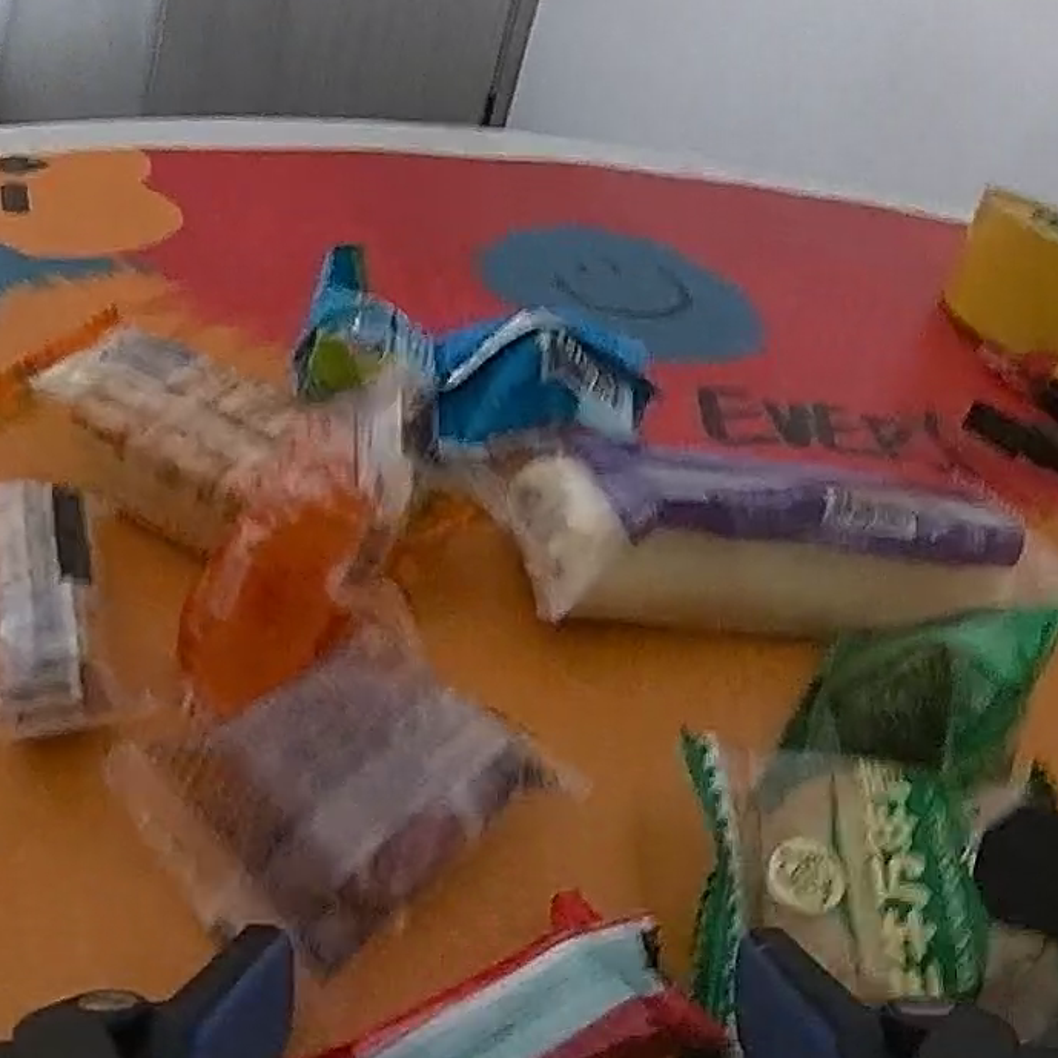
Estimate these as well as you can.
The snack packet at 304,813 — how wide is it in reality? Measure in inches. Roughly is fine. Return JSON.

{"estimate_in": 2}

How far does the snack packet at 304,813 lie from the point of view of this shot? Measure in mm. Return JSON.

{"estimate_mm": 167}

